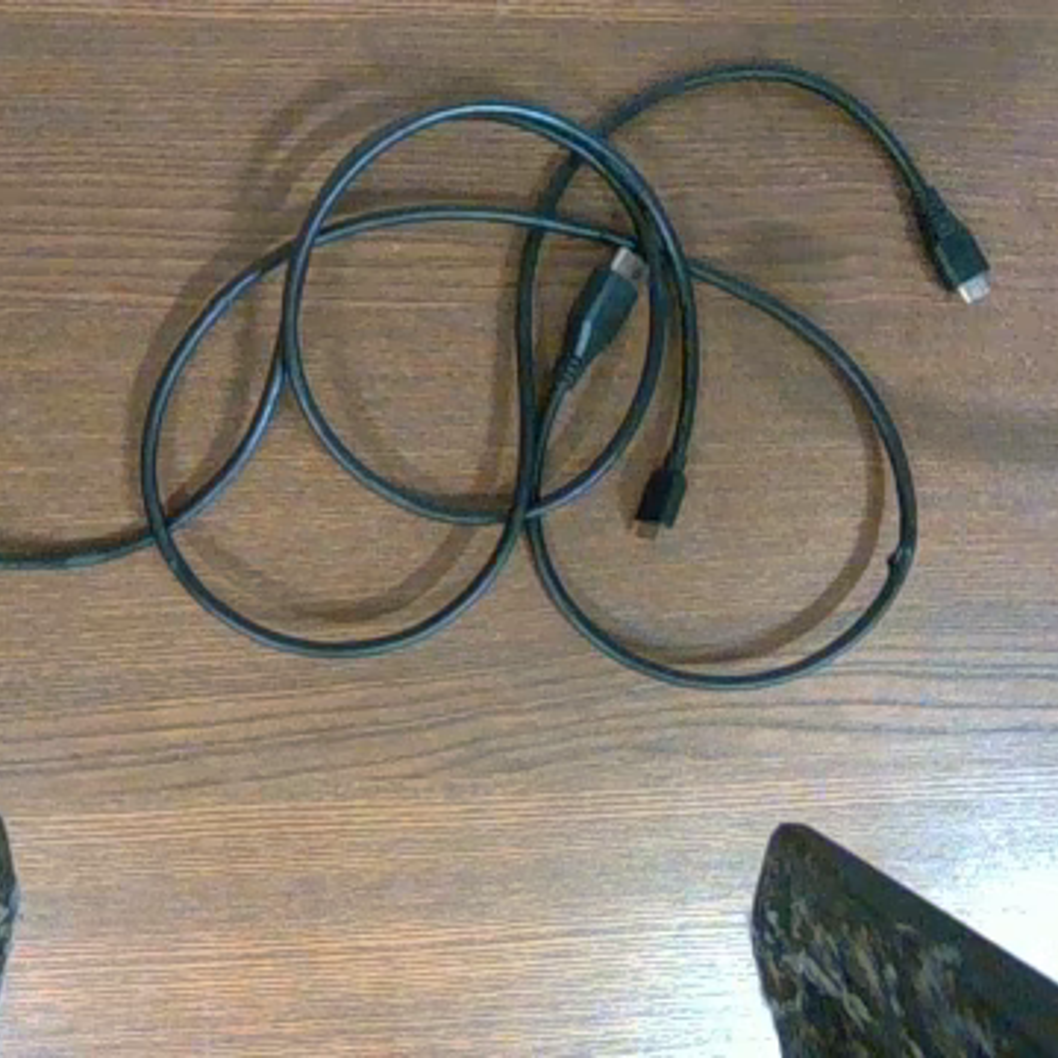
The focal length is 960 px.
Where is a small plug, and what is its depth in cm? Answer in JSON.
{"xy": [953, 248], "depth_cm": 35.4}
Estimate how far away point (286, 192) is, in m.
0.34
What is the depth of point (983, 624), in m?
0.36
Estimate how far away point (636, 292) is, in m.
0.35
